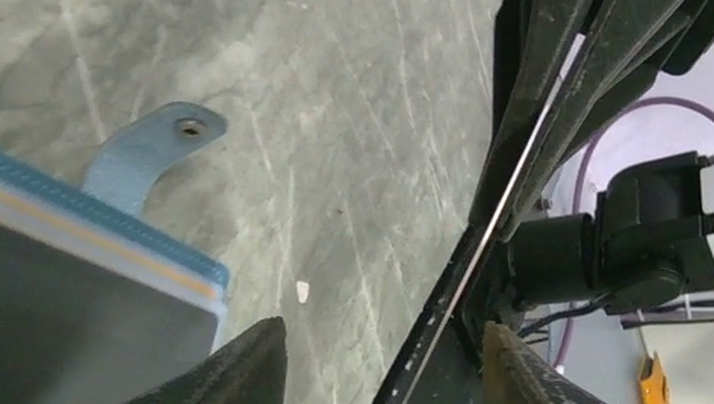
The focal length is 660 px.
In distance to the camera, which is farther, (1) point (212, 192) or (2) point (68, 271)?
(1) point (212, 192)

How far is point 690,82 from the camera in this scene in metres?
0.63

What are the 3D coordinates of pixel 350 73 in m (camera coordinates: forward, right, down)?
(0.357, -0.003, -0.068)

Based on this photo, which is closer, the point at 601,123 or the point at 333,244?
the point at 601,123

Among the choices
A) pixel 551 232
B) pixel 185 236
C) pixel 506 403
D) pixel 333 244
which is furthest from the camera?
pixel 551 232

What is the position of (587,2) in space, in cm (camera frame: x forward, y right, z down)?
(14.5, 5.2, -4.4)

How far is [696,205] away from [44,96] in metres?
0.34

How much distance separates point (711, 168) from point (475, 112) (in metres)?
0.17

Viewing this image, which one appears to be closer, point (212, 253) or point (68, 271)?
point (68, 271)

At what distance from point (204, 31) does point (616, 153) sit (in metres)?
0.55

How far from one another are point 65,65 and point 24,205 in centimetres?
5.4

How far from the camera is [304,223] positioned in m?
0.30

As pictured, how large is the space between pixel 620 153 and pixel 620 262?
1.128ft

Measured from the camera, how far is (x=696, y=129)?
64.8cm

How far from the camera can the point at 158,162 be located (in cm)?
23.0

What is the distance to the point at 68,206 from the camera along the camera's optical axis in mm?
202

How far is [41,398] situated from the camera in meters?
0.18

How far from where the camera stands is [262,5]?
0.31 metres

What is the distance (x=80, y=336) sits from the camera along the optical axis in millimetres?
191

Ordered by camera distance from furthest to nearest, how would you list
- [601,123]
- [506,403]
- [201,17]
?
[201,17], [601,123], [506,403]

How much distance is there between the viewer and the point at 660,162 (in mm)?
403

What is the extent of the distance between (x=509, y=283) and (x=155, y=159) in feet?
0.95

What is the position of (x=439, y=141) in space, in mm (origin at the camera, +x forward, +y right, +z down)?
(431, 55, -39)
